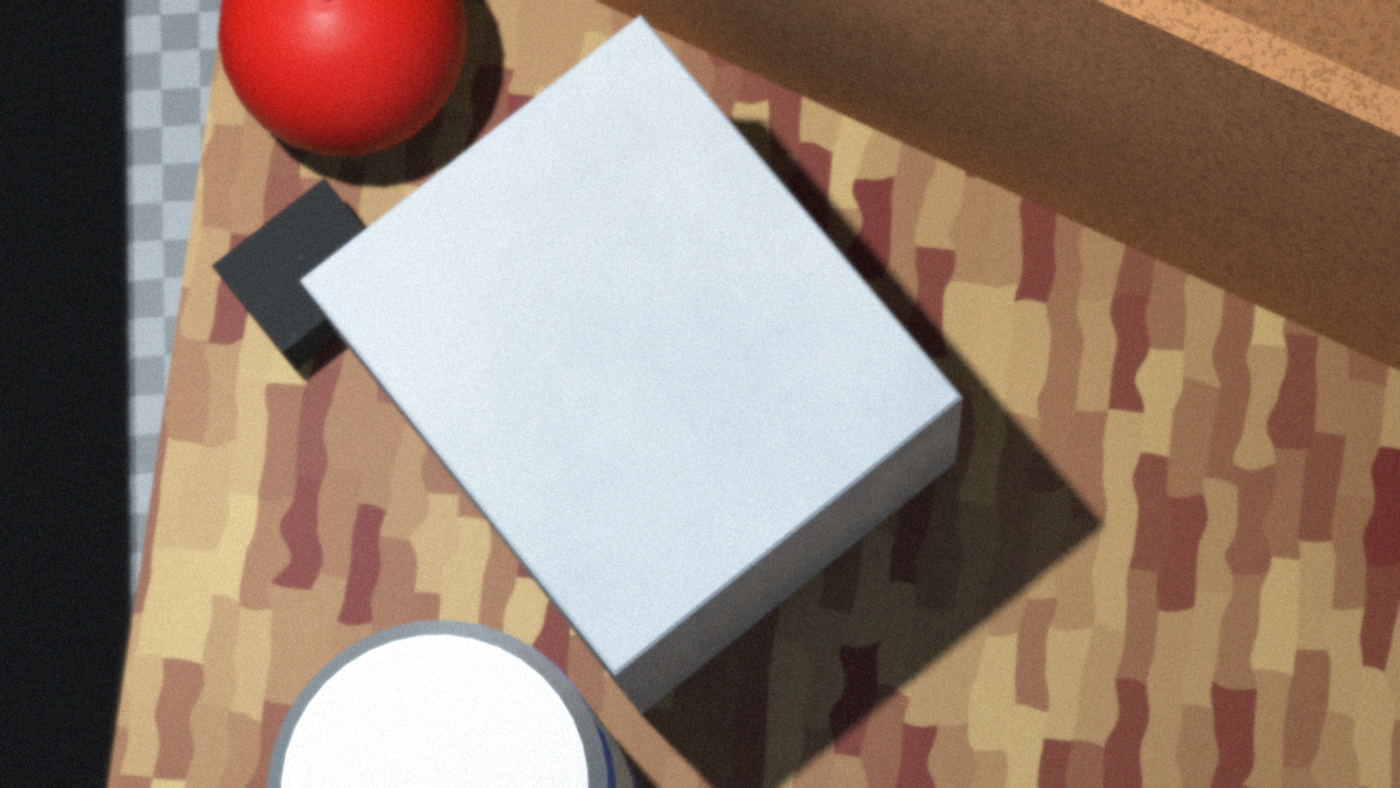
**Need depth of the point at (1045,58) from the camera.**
roughly 73.8 centimeters

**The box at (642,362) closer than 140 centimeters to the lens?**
yes

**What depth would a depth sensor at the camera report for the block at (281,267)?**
roughly 83.9 centimeters

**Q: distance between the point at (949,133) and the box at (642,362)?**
roughly 11.4 centimeters

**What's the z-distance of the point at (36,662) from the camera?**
roughly 155.9 centimeters

